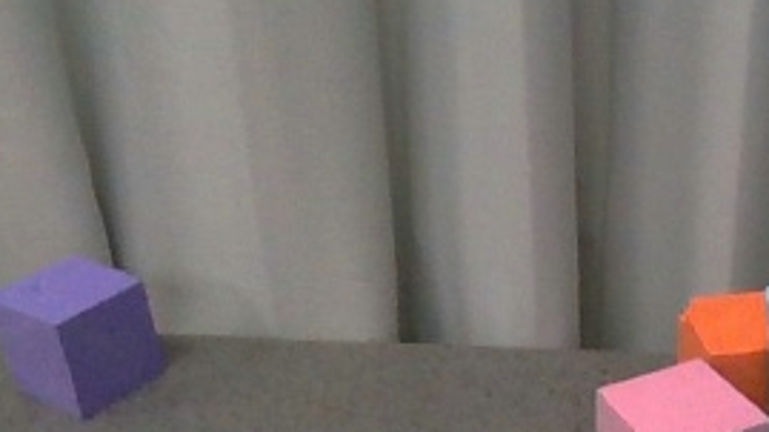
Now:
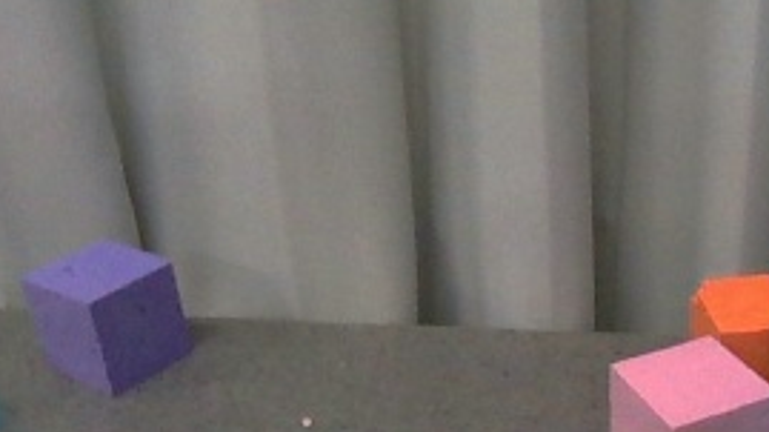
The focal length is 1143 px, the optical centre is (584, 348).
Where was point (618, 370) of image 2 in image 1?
[605, 395]
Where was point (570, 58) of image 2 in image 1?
[553, 69]
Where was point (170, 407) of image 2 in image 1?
[141, 431]
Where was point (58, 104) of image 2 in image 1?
[24, 117]
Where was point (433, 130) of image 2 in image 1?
[412, 142]
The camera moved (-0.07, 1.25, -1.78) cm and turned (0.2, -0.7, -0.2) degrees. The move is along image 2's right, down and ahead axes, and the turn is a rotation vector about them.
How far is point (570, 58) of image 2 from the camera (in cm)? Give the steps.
Same point in image 1: (553, 69)
Lens distortion: small
Without the rotation = (553, 69) rotated by (-0.2, 0.7, 0.2) degrees = (568, 73)
Parallax in y = 73 - 58 = 15 px
Pixels from centre = 73 - 348 = -275 px
Depth = (focal length × move down - pixels from centre × move ahead) / parallax = (1143 × 1.25 - (-275) × (-1.78)) / 15 = (1428.75 - 489.5) / 15 = 939.25 / 15 = 62.6 cm
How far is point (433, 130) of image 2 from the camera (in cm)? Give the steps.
Same point in image 1: (412, 142)
Lens distortion: small
Without the rotation = (412, 142) rotated by (-0.2, 0.7, 0.2) degrees = (427, 146)
Parallax in y = 146 - 130 = 16 px
Pixels from centre = 146 - 348 = -202 px
Depth = (focal length × move down - pixels from centre × move ahead) / parallax = (1143 × 1.25 - (-202) × (-1.78)) / 16 = (1428.75 - 359.56) / 16 = 1069.19 / 16 = 66.8 cm
